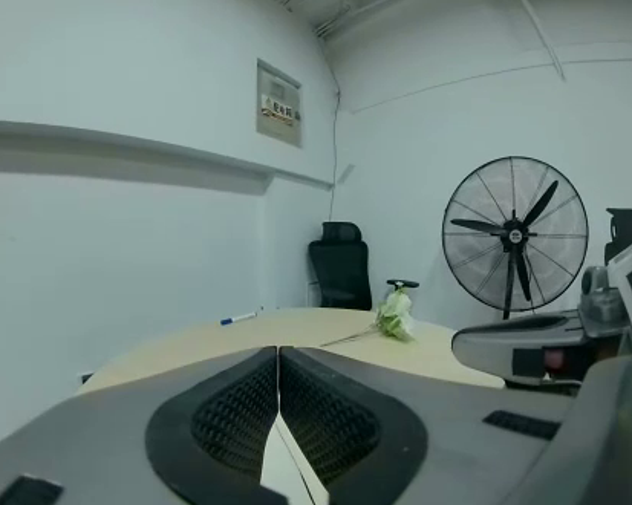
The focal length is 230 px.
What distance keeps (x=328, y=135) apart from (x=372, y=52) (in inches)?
36.84

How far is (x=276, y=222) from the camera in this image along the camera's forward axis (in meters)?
1.516

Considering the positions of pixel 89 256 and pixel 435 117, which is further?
pixel 435 117

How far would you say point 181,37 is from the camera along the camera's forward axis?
2.580ft

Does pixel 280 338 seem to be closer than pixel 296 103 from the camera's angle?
Yes

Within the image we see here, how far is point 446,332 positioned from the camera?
2.379ft

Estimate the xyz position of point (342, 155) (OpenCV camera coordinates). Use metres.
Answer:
(0.254, -0.878, 2.015)

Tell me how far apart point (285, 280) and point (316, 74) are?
1.829 meters

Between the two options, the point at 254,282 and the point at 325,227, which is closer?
the point at 254,282

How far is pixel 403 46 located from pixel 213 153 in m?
1.911

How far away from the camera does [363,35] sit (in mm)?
1723

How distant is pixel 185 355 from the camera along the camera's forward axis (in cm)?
52.8

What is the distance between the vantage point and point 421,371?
0.516m

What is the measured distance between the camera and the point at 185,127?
2.944 ft

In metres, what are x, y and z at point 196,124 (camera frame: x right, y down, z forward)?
(-0.573, -0.636, 0.943)

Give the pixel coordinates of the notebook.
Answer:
[297,476]

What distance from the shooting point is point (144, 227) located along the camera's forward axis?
0.911m

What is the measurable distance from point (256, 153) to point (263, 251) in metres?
0.653
